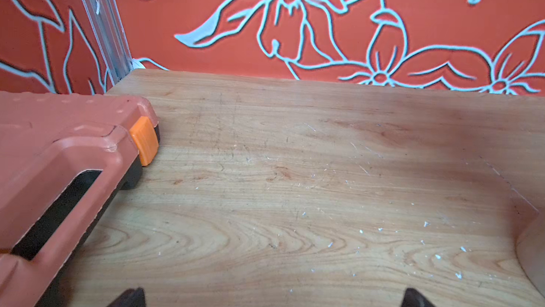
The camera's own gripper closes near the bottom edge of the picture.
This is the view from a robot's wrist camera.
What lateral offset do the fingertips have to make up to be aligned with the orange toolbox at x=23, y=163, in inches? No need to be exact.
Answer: 8 in left, more or less.
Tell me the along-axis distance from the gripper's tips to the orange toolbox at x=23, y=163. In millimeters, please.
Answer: Around 107 mm forward.
